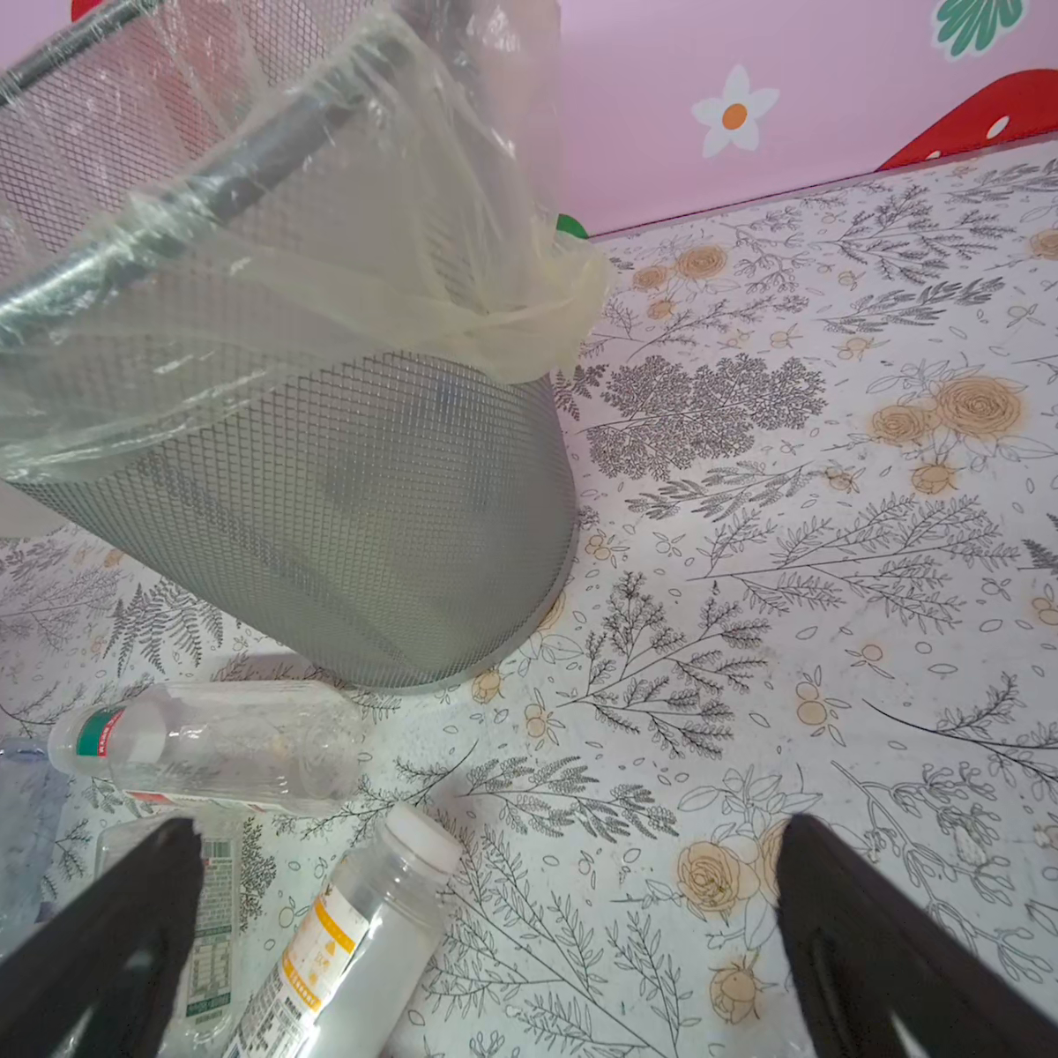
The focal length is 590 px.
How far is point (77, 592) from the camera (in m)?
0.522
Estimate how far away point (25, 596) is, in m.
0.542
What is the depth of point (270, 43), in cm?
29.6
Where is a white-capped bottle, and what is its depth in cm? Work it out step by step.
Location: (325, 1008)
Endpoints: (303, 921), (412, 991)
Apparent span = √((412 − 303)² + (991 − 921)²) = 130 px
Real span ≈ 5.7 cm
Distance = focal length × real span ÷ apparent span = 590 × 5.7 ÷ 130 = 25.9 cm
